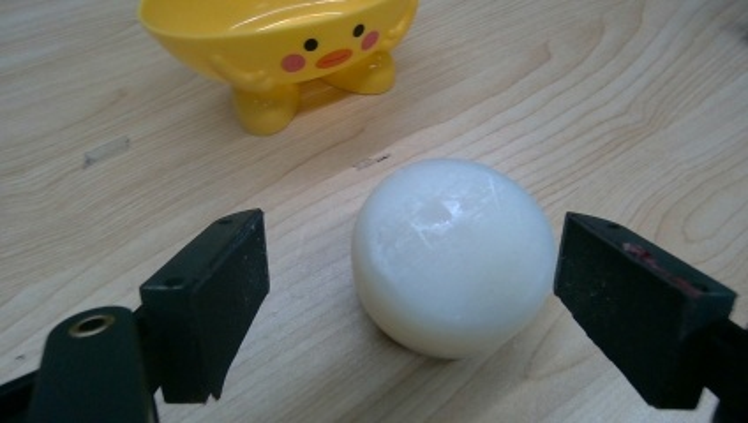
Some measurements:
width (the ball seen at (x=452, y=256)): 0.06 m
camera-nearest of the ball seen at (x=452, y=256) and the bowl seen at (x=277, y=41): the ball
dist the bowl seen at (x=277, y=41) to the tabletop seen at (x=618, y=113): 0.18 m
